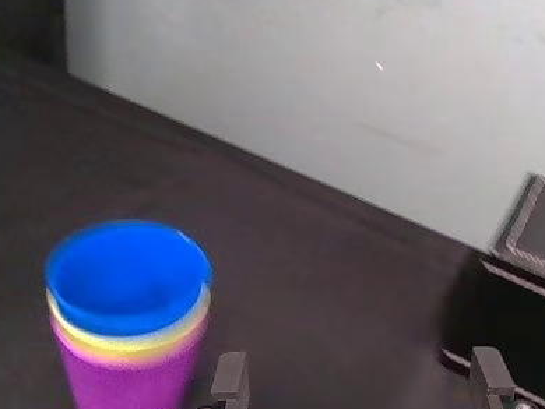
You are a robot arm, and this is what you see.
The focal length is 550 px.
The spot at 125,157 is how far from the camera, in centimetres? Depth: 51.4 cm.
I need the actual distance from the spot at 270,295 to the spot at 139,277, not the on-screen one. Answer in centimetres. About 13.4 cm.
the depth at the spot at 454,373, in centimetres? Estimated at 34.5 cm.
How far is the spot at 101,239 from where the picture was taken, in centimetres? 25.5 cm, roughly.
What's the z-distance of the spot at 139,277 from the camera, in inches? I'd estimate 10.7 in.
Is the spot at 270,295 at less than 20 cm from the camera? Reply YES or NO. NO
